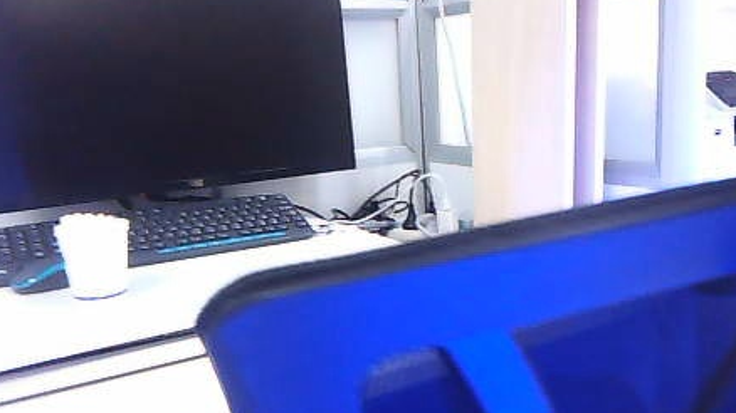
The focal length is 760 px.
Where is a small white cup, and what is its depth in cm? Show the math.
Pixel: (93, 239)
Edge pixels: (91, 214), (91, 297)
Apparent span = 297 - 214 = 83 px
Physical span: about 9.9 cm
Depth = focal length * physical span / apparent span = 760 * 9.9 / 83 = 90.7 cm
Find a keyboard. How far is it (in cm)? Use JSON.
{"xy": [175, 230], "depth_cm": 114.1}
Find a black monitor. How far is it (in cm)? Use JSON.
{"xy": [120, 78], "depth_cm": 114.1}
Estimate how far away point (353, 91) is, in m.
1.524
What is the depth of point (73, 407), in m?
0.760
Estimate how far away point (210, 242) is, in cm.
110.7
